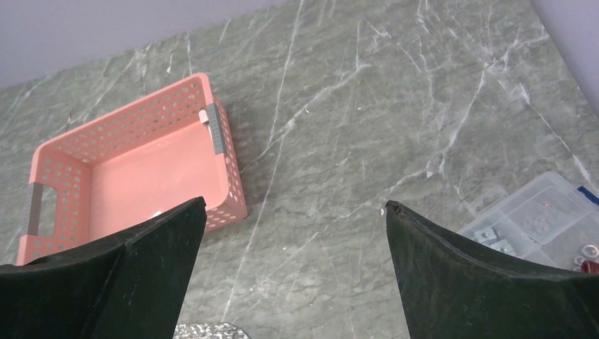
- Is it more than 20cm from the camera to the surface at (x=87, y=195)?
= Yes.
- Determine whether the surface at (x=495, y=229) is located at a distance greater than 20cm from the camera.
= Yes.
- Give me the range from the camera to the surface at (x=399, y=262). [centimetres] No need to be exact.
= 13
- In the actual world, the surface at (x=165, y=160) is how far from the surface at (x=380, y=121), in centimetres? No need to be exact.
= 34
- Range to the surface at (x=165, y=160), in centimetres? No need to be exact.
= 49
- What's the depth of the surface at (x=286, y=302) in this frame, in centimetres? No need to be exact.
= 36
